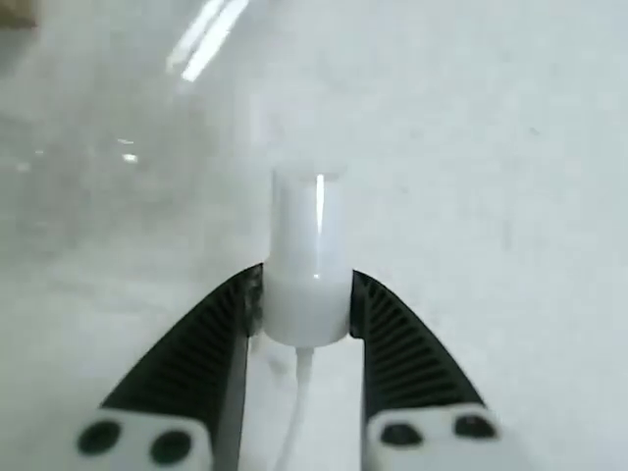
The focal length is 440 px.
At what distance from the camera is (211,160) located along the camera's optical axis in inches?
7.19

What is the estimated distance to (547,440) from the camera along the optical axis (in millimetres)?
202

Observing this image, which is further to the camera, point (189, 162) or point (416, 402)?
point (189, 162)

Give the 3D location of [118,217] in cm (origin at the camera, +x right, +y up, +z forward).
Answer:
(-8.6, 0.8, 18.5)

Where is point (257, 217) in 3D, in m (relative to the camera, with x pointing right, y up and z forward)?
(-0.028, 0.008, 0.186)

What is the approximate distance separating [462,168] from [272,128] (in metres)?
0.08

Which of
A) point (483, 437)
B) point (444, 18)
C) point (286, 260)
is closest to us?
point (483, 437)

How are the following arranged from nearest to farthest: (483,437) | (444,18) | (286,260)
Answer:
(483,437), (286,260), (444,18)

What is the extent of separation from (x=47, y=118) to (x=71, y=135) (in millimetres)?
12

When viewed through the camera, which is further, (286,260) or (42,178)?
(42,178)

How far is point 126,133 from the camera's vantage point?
0.591 feet

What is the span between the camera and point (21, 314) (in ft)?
0.62

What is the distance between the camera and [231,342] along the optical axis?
0.339 ft

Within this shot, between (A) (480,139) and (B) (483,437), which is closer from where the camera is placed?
(B) (483,437)

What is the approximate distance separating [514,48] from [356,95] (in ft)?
0.21

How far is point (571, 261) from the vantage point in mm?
190

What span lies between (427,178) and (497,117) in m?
0.04

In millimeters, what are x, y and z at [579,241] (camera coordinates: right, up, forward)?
(109, -3, 189)

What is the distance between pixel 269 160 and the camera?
7.20 inches

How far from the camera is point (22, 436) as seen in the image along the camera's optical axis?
0.20m

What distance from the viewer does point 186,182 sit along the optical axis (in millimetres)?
184

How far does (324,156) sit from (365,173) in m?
0.02

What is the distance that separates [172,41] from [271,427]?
0.17 meters
